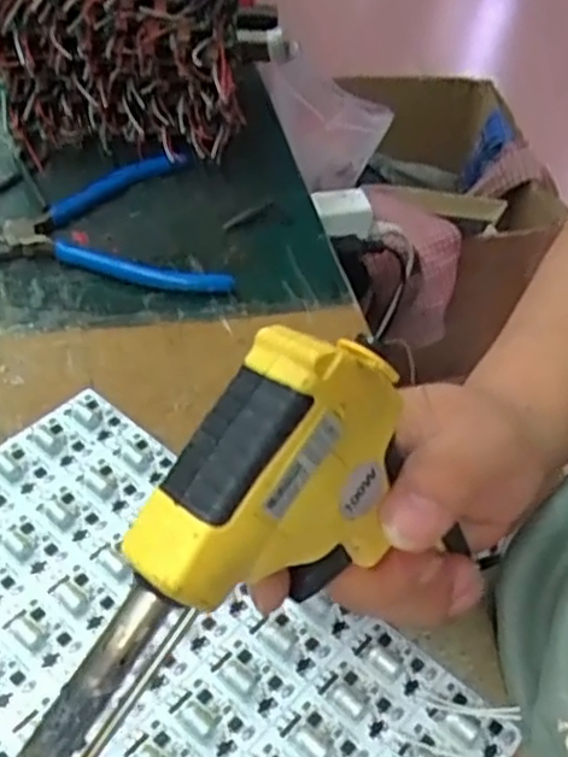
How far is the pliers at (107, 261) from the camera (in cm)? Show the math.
Opposite edges: (0, 234), (235, 287)
Real span across the line of sight ≈ 14.5 cm
Span in pixels = √((235 − 0)² + (287 − 234)²) = 241 px
Focal length ≈ 790 px
Depth = focal length × real span / span in pixels = 790 × 14.5 / 241 = 47.5 cm
